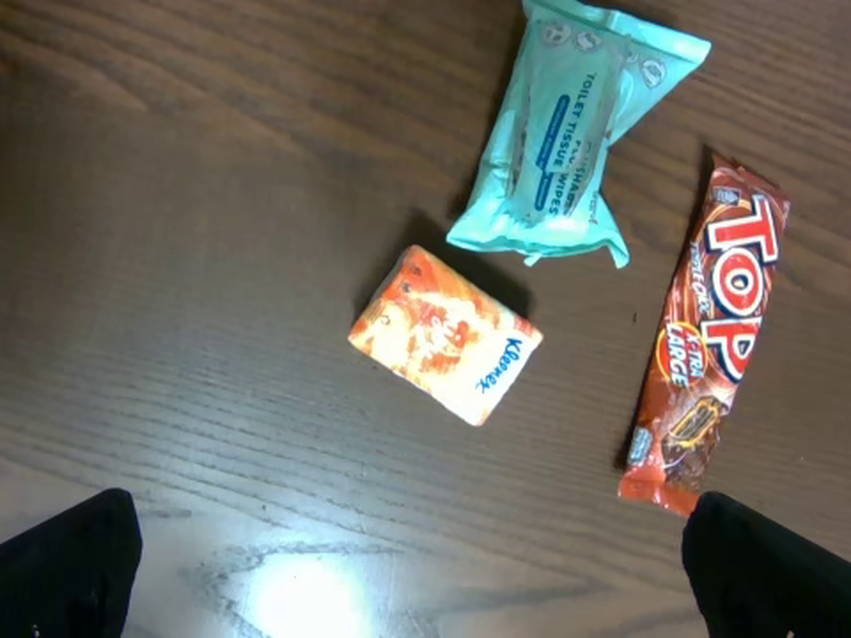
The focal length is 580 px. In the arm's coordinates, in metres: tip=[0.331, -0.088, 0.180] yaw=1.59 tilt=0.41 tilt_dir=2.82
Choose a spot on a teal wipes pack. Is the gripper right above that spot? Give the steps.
Teal wipes pack: at (603, 62)
Spot straight below the gripper: (351, 362)
Offset right in the image ≈ 0.103 m
Offset up in the image ≈ 0.132 m
Image right, in the arm's axes = (cos(yaw), sin(yaw)) = (cos(1.59), sin(1.59)) = (-0.019, 1.000)
Image up, in the arm's axes = (-sin(yaw), cos(yaw)) = (-1.000, -0.019)
Move = offset right · image right + offset up · image up = 0.103 · (-0.019, 1.000) + 0.132 · (-1.000, -0.019) = (-0.134, 0.100) m
Goal = tip + move = (0.331, -0.088) + (-0.134, 0.100) = (0.197, 0.012) m
Distance to move = √((-0.134)² + 0.100²) = 0.167 m
Lined up (within 0.02 m)? 0.167 ≥ 0.02, so no
